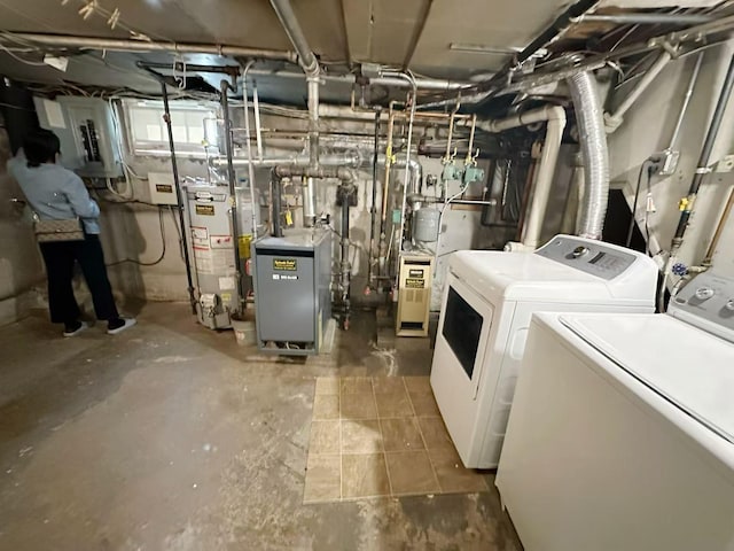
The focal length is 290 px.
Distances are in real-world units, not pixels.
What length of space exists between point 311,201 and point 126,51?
1.60 meters

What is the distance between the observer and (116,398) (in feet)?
6.68

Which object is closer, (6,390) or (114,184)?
(6,390)

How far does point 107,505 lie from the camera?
54.7 inches

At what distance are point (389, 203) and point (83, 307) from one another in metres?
3.61

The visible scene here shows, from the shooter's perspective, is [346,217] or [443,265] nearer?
[346,217]

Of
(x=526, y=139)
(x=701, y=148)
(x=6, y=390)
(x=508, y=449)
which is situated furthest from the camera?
(x=526, y=139)

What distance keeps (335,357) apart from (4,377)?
2487mm

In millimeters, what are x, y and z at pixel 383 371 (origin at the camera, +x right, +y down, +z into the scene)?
(143, 822, 2488)

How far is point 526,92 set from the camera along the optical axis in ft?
6.98

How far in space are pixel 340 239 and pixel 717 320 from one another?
2.95m

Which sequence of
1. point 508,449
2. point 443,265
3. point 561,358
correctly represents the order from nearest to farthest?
point 561,358, point 508,449, point 443,265

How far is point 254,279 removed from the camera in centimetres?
224

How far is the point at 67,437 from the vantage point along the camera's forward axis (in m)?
1.72

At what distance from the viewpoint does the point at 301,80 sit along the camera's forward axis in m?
2.48

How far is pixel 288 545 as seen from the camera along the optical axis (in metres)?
1.26

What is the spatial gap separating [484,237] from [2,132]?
4991 mm

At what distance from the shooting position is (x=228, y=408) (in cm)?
202

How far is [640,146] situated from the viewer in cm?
198

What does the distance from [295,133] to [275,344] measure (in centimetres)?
216

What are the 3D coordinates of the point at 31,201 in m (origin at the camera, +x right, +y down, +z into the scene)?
(-2.82, -0.62, 2.43)

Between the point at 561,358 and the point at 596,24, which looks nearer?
the point at 561,358

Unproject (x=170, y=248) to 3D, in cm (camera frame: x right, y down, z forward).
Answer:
(-238, -33, 350)
